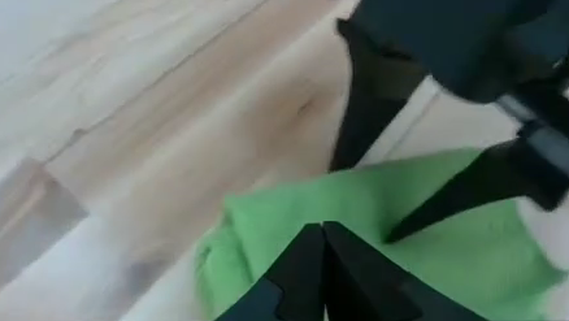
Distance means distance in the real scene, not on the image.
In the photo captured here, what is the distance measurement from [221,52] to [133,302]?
144mm

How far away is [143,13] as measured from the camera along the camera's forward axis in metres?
0.24

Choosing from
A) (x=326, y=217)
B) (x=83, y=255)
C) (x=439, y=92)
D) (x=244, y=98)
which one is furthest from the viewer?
(x=439, y=92)

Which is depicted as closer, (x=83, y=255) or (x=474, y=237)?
(x=83, y=255)

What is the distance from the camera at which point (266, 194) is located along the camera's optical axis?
0.681 feet

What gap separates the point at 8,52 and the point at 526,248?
0.969 ft

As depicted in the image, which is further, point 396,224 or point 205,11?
point 205,11

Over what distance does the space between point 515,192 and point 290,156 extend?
0.361 feet

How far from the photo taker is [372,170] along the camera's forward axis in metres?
0.22

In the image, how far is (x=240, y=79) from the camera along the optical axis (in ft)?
0.79

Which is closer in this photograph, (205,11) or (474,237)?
(474,237)

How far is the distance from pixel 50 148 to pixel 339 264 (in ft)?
0.56

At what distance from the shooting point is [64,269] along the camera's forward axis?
17.7 centimetres

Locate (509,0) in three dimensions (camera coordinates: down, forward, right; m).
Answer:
(-0.036, 0.096, 0.051)

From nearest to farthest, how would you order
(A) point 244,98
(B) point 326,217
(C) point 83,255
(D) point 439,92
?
(C) point 83,255 → (B) point 326,217 → (A) point 244,98 → (D) point 439,92

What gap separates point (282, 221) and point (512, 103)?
10.9 cm

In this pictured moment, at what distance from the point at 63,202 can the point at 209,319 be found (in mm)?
85

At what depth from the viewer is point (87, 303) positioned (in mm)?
174

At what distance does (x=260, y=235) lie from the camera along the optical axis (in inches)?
7.75

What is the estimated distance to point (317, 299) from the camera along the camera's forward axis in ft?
0.22

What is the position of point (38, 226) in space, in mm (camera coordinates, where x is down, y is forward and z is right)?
(29, 182, -108)

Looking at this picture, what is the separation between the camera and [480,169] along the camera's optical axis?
0.546 ft

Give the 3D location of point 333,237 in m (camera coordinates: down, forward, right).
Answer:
(0.017, 0.094, 0.011)
